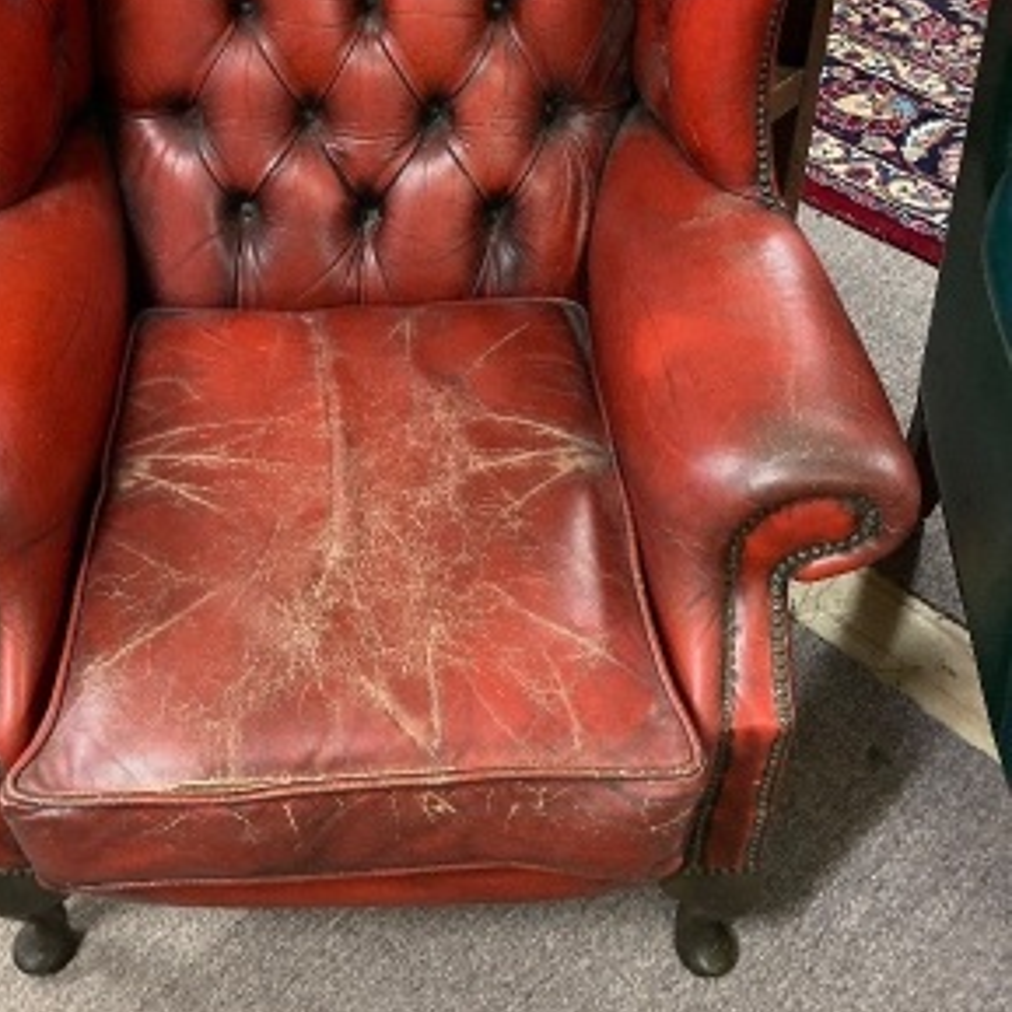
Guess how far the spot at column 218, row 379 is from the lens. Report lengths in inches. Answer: 64.6
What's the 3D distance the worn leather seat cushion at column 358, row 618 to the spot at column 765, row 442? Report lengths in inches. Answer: 12.0
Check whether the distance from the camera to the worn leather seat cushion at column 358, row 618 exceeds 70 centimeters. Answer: yes
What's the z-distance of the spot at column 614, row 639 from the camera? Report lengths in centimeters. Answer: 143.2
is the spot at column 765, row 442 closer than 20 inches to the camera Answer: no
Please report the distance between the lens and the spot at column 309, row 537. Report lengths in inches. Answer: 59.2
